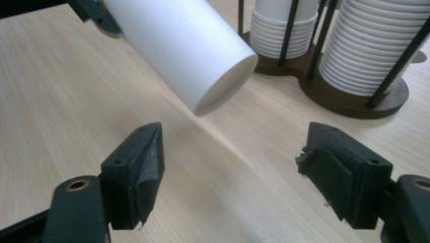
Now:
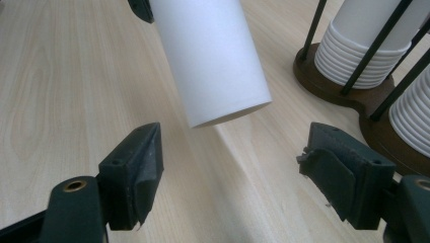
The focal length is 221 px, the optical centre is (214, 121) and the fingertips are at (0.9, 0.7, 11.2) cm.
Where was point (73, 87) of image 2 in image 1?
[24, 122]
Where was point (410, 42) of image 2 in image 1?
[316, 11]
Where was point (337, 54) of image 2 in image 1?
[265, 33]
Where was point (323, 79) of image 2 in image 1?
[261, 58]
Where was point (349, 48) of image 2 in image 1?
[273, 25]
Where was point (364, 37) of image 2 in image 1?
[281, 14]
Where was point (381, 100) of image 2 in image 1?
[310, 61]
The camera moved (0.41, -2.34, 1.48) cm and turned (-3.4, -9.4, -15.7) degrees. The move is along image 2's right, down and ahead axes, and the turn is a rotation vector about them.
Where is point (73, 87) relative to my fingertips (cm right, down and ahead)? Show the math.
Match in image 1: (24, 122)
Lens distortion: small
Without the rotation = (24, 122) rotated by (3.4, 9.4, 15.7) degrees = (86, 68)
Parallax in y = 68 − 87 = -19 px
Pixels from centre = 68 − 121 = -53 px
Depth = (focal length × move down − pixels from centre × move ahead) ÷ parallax = (221 × (-2.34) − (-53) × 1.48) ÷ (-19) = (-517.14 − (-78.44)) ÷ (-19) = -438.7 ÷ (-19) = 23.1 cm
Right of the camera ≈ -14.9 cm
Down from the camera ≈ -3.6 cm
From the fingertips = (right, down, depth) − fingertips = (-14.9, -3.6, 23.1) − (0.9, 0.7, 11.2) = (-15.8, -4.3, 11.9) cm
Would the fingertips close on that exact spot? no
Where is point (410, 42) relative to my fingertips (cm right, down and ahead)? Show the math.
Match in image 1: (316, 11)
Lens distortion: small
Without the rotation = (316, 11) rotated by (3.4, 9.4, 15.7) degrees = (401, 23)
Parallax in y = 23 − 42 = -19 px
Pixels from centre = 23 − 121 = -98 px
Depth = (focal length × move down − pixels from centre × move ahead) ÷ parallax = (221 × (-2.34) − (-98) × 1.48) ÷ (-19) = (-517.14 − (-145.04)) ÷ (-19) = -372.1 ÷ (-19) = 19.6 cm
Right of the camera ≈ 17.5 cm
Down from the camera ≈ -7.1 cm
From the fingertips = (right, down, depth) − fingertips = (17.5, -7.1, 19.6) − (0.9, 0.7, 11.2) = (16.6, -7.8, 8.4) cm
Would the fingertips close on that exact spot? no
